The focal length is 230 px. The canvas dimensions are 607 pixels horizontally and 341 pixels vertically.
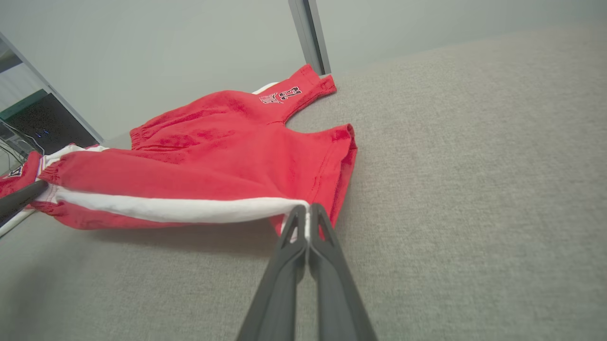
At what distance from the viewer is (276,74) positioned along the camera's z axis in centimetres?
72.5

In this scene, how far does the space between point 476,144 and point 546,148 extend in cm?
4.1

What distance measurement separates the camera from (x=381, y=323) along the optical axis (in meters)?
0.12

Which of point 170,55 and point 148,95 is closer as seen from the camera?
point 170,55

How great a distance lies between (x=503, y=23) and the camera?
53.7 cm

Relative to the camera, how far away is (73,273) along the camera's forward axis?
0.22m

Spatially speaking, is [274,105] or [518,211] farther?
[274,105]

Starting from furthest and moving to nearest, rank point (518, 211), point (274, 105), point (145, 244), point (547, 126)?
1. point (274, 105)
2. point (145, 244)
3. point (547, 126)
4. point (518, 211)

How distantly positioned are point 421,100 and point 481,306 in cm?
19.2

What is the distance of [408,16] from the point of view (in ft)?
1.86

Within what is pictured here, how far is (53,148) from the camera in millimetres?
1757

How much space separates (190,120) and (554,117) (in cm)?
38.0

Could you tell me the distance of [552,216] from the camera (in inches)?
4.93

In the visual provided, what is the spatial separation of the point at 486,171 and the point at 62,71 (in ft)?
4.16

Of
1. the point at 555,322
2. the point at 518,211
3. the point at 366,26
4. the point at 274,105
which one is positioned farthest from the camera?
the point at 366,26

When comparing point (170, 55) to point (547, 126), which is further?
point (170, 55)

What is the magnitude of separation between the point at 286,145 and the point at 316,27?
581 mm

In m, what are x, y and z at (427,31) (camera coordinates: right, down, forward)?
(0.316, -0.402, 0.582)

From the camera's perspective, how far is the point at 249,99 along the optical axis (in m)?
0.32

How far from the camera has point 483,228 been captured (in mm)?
133

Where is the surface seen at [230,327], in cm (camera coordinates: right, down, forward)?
(-4.5, 8.4, 14.3)

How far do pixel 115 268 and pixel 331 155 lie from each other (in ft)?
0.71

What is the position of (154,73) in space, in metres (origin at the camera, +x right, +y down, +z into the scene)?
(-0.504, -0.394, 0.780)
